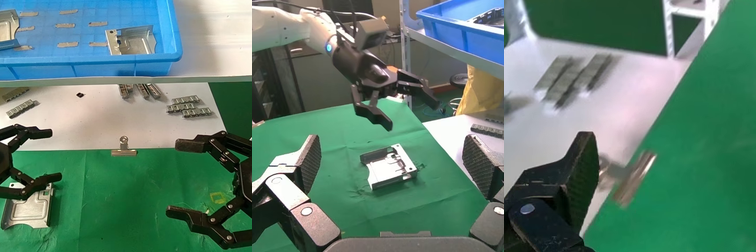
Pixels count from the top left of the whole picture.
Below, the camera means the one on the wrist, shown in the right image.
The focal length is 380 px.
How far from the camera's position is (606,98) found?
2.256ft

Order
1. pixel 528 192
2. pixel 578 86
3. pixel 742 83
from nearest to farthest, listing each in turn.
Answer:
pixel 528 192 < pixel 742 83 < pixel 578 86

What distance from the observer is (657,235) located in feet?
1.188

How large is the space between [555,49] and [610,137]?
31.6 centimetres

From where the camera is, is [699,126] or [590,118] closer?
[699,126]

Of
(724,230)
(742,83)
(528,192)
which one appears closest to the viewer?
(528,192)

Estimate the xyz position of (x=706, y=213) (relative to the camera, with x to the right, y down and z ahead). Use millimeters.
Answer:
(76, 86, 372)

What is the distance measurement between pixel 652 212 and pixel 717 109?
0.562ft

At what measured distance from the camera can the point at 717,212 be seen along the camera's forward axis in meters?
0.371

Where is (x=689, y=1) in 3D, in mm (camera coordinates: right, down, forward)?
(275, -574, 1729)

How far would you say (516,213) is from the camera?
0.374 ft

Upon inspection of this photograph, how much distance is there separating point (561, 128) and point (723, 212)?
339 millimetres

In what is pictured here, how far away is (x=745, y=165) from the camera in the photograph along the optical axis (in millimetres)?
408

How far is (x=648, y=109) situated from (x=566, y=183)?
53.6 cm

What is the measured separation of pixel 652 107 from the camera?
2.174 feet

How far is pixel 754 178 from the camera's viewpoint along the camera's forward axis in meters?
0.395

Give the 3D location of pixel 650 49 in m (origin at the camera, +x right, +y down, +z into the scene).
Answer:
(0.120, -0.419, 2.109)

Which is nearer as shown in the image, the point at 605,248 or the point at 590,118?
the point at 605,248

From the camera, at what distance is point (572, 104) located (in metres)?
0.681

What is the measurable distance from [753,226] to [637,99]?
37.0 cm

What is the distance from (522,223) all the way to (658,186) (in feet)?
0.993

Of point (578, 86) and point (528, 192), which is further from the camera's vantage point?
point (578, 86)

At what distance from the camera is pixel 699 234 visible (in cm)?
35.6
